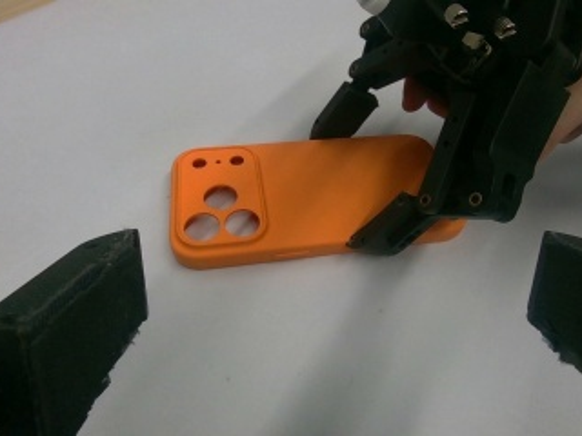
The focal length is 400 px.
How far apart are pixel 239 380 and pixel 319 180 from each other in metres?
0.108

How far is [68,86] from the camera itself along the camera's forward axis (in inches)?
10.88

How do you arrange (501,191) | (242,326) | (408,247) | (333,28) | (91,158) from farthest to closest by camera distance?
(333,28), (91,158), (408,247), (242,326), (501,191)

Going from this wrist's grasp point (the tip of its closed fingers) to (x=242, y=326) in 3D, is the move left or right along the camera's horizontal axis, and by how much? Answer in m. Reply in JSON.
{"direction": "left", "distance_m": 0.034}

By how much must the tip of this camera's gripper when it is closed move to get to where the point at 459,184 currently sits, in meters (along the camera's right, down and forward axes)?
(0.053, -0.021, 0.039)

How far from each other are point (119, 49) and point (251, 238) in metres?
0.218

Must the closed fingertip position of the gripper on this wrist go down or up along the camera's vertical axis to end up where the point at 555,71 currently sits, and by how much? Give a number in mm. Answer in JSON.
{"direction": "up", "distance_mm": 59}

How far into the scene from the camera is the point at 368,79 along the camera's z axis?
8.20 inches

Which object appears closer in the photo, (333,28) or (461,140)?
(461,140)

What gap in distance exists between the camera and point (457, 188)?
0.499 ft

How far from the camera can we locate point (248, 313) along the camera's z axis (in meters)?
0.177

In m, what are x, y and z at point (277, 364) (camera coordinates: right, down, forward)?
(-0.006, 0.061, 0.164)

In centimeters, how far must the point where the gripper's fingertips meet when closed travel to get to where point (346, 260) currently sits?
8.6

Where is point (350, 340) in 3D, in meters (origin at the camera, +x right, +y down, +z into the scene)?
(0.026, 0.054, 0.171)

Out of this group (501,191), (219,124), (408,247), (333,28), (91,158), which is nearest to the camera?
(501,191)

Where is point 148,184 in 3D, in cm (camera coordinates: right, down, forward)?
(-8.0, -1.9, 22.3)

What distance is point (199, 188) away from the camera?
203 mm

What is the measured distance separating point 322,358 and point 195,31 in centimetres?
28.4

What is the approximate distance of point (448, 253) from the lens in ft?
0.661

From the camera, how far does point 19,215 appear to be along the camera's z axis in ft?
0.677

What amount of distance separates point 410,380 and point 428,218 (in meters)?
0.068

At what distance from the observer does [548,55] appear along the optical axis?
0.132 meters

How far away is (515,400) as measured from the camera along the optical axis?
0.158 meters

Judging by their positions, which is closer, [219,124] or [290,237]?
[290,237]

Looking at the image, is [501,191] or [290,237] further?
[290,237]

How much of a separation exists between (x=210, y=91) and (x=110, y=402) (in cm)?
20.4

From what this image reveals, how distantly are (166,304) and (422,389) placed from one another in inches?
4.56
